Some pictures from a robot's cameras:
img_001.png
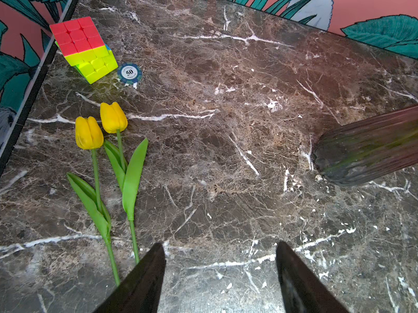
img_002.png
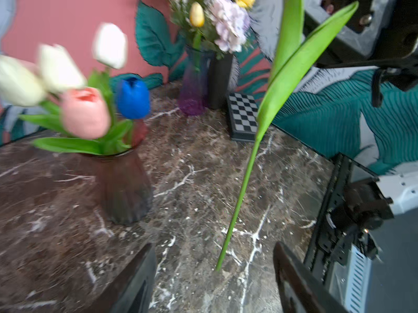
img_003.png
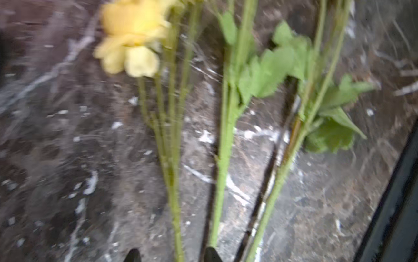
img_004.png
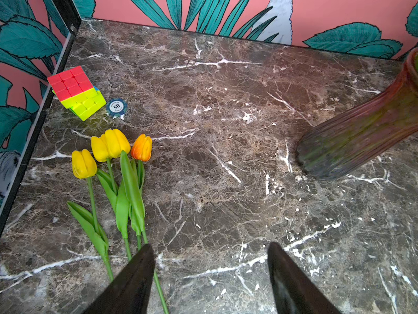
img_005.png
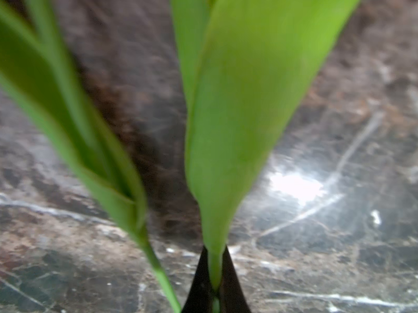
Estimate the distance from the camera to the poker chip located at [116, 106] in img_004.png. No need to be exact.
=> 35 cm
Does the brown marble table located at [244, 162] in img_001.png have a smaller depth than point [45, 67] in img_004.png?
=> yes
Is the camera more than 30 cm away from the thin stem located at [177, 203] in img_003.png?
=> no
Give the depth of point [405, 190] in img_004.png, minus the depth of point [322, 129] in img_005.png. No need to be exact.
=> 33 cm
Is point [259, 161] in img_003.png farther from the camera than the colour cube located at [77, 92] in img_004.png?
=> no
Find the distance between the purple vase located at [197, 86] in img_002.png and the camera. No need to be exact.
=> 58 cm
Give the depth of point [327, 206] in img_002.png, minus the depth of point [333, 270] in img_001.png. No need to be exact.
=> 21 cm
